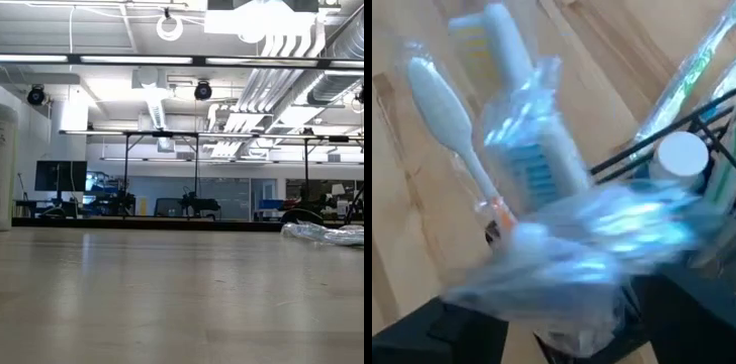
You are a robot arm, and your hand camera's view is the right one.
how far forward along the gripper's pointing direction is the white-capped toothpaste tube at column 679, row 159 relative to the finger tips

roughly 0.058 m

Quick one: lateral offset from the jaws to the white-capped toothpaste tube at column 679, row 159?

0.048 m to the right

Looking through the wrist camera, do I go up or down to face the white-capped toothpaste tube at column 679, row 159 head-on?

up

